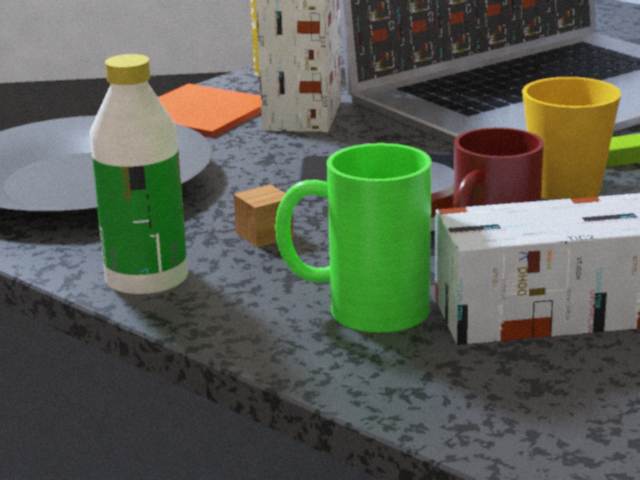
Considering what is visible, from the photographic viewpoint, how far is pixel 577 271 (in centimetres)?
86.6

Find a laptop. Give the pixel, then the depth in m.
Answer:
(476, 59), 1.421 m

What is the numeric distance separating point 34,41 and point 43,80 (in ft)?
0.405

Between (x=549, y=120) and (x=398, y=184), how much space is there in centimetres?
25.2

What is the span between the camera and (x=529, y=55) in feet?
4.706

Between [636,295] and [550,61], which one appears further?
[550,61]

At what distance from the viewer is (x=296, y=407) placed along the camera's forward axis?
81.9 cm

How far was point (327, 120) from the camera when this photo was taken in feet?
4.133

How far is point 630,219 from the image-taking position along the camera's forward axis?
0.885 meters

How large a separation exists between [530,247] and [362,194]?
113 mm

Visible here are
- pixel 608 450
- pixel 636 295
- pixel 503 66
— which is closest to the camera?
pixel 608 450

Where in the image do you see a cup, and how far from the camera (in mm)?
(572, 132), 1059 mm

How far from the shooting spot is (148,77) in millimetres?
922

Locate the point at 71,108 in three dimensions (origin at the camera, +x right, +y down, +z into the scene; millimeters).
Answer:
(-710, -376, 3791)

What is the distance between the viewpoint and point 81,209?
1061 millimetres

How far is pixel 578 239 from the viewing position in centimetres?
85.8

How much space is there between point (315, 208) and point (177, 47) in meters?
3.019

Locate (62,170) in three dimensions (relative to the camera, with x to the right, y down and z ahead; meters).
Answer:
(-0.229, -0.062, 1.182)

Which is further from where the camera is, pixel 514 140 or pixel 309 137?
pixel 309 137
